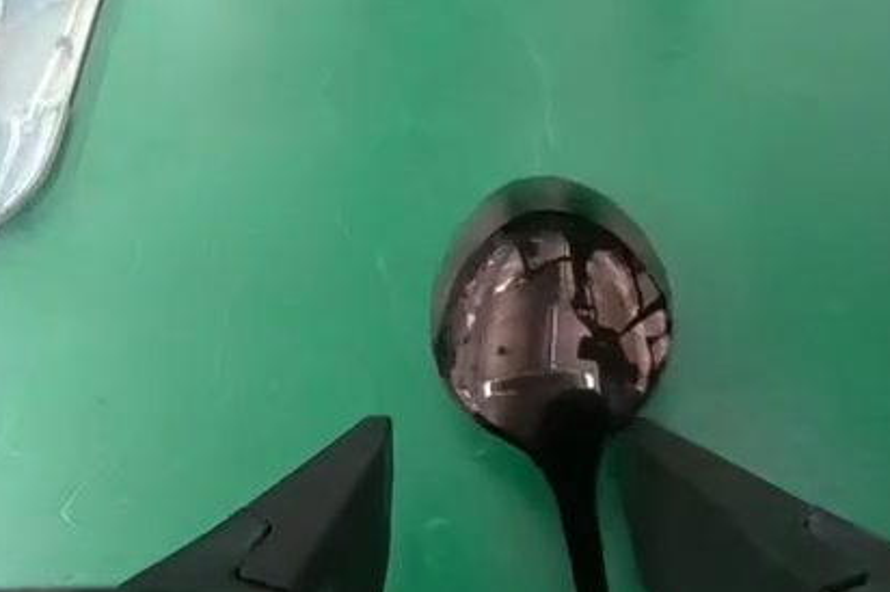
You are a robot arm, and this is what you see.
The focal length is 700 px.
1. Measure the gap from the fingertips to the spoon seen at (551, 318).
Roughly 2.2 centimetres.
